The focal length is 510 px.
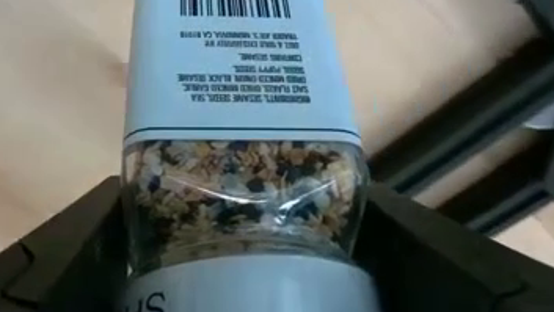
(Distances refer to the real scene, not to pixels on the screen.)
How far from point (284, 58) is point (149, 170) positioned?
0.034 meters

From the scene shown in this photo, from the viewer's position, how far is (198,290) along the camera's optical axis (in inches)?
2.91

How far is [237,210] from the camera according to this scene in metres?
0.081

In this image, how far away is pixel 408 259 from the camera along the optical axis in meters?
0.087

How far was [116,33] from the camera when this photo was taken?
8.23 inches

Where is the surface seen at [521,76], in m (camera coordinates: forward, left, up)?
(0.245, -0.107, 0.036)

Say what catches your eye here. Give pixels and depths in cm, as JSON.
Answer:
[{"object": "spice jar", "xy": [236, 104], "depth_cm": 8.9}]

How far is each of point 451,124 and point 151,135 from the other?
200 mm

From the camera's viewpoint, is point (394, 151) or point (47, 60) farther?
point (394, 151)

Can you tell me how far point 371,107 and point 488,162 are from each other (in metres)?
0.071

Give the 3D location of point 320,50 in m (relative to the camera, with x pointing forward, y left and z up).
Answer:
(0.101, -0.008, 0.020)

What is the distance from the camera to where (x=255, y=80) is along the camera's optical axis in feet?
0.305

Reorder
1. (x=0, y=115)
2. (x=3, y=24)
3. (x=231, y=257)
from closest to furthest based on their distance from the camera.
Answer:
(x=231, y=257)
(x=3, y=24)
(x=0, y=115)

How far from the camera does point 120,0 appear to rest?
0.201 meters

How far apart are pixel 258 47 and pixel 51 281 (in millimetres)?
57

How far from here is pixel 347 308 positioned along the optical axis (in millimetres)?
80

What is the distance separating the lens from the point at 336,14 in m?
0.223

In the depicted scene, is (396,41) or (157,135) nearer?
(157,135)
